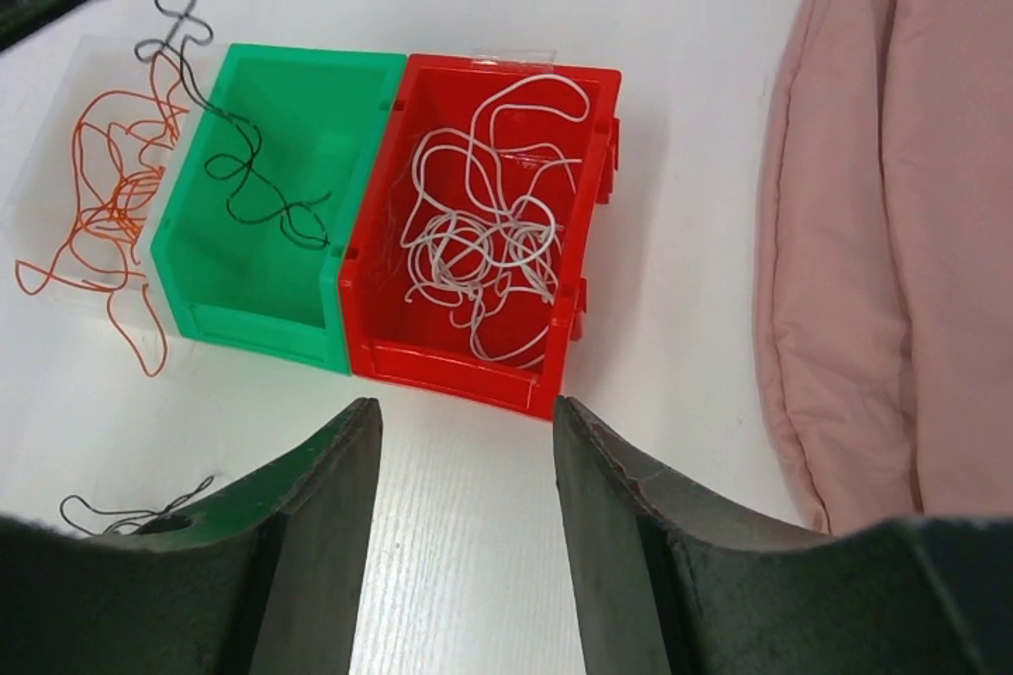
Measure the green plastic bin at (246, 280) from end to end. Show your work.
Real span ≈ 18.0 cm
Edges: (243, 347), (297, 50)
Apparent span = √((297 − 243)² + (347 − 50)²) = 302 px
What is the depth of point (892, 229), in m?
0.319
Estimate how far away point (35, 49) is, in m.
0.530
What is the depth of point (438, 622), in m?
0.331
